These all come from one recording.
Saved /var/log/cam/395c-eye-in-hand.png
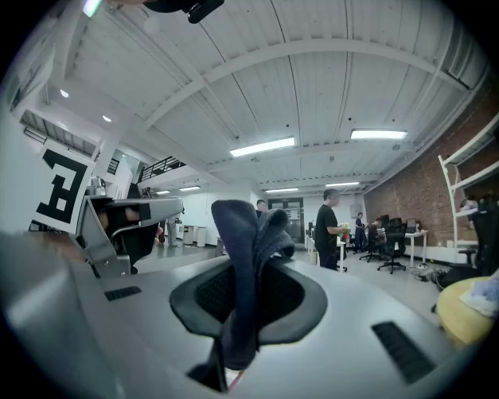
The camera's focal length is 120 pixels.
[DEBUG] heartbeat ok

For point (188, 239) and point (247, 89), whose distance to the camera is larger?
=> Point (188, 239).
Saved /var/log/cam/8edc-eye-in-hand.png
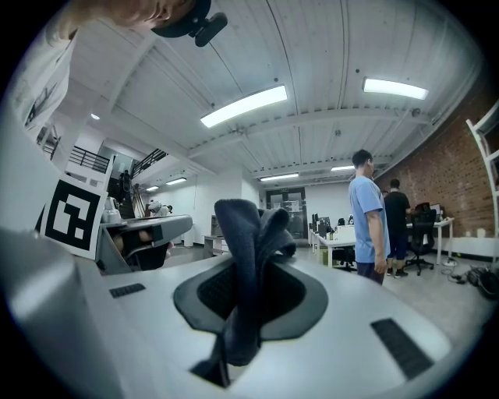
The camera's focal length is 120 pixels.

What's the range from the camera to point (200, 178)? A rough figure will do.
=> 411 cm.
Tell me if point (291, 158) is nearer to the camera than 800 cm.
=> Yep.
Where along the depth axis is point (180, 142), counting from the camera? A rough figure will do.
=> 238 cm.
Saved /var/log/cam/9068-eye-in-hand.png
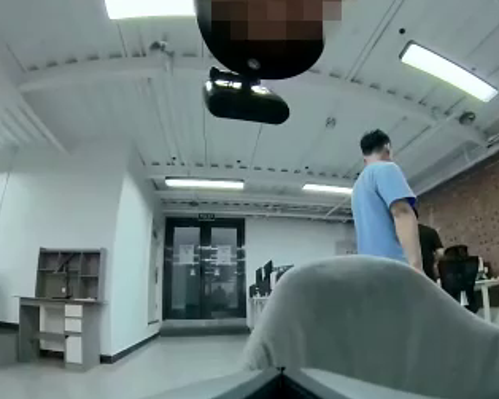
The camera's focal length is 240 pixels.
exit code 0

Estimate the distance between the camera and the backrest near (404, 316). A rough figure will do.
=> 29 cm.
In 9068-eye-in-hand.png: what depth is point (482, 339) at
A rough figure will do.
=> 21 cm.
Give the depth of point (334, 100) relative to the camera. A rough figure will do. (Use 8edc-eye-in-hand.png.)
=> 132 cm.
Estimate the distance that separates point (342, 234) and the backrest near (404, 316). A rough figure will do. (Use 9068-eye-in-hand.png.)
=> 501 cm.
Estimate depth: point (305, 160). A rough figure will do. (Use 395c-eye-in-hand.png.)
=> 307 cm.
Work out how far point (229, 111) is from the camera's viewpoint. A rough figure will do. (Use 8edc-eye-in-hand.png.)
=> 129 cm.
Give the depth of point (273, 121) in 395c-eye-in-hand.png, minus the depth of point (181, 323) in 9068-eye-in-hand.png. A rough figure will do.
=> -210 cm.
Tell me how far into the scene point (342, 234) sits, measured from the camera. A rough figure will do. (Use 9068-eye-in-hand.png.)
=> 494 cm.
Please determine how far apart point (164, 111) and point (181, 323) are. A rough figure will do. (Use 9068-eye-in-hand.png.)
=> 350 cm.
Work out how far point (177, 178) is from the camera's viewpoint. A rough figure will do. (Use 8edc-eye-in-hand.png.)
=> 436 cm.
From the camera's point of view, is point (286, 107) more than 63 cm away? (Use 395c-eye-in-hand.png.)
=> Yep.
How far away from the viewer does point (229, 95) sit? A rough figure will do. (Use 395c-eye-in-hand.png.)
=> 142 cm.
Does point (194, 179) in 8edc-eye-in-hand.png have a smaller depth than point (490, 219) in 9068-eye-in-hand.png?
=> Nope.
